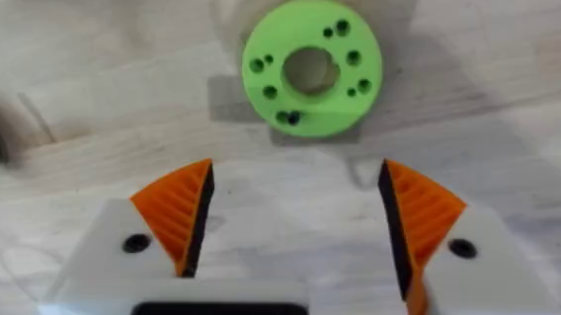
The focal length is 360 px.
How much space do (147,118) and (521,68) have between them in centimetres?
26.4

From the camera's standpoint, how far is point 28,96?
284 millimetres

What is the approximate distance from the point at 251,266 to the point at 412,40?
0.813 ft

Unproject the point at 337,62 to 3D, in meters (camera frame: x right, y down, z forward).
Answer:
(0.035, -0.058, 0.218)

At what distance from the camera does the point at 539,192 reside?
27.0 cm

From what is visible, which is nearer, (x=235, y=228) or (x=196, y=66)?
(x=196, y=66)

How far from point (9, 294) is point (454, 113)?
509mm

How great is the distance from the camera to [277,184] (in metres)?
0.30

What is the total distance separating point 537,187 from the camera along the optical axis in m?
0.27

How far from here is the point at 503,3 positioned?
20.8 cm

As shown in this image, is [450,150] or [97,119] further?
[97,119]

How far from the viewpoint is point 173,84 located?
0.26 m

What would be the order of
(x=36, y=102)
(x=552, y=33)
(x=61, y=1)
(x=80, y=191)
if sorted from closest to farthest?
(x=552, y=33) → (x=61, y=1) → (x=36, y=102) → (x=80, y=191)

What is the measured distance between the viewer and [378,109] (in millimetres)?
252

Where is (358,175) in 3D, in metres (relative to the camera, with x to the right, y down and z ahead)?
(0.061, 0.014, 0.283)

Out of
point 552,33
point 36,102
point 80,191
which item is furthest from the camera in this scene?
point 80,191

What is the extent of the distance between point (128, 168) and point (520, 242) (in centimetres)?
33.5

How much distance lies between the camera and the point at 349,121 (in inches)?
9.35

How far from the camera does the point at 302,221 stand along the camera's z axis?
316mm

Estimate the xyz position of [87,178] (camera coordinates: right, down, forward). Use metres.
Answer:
(-0.169, 0.018, 0.321)

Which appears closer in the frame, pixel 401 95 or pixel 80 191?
pixel 401 95

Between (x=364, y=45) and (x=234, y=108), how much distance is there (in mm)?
105

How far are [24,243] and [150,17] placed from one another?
0.29m
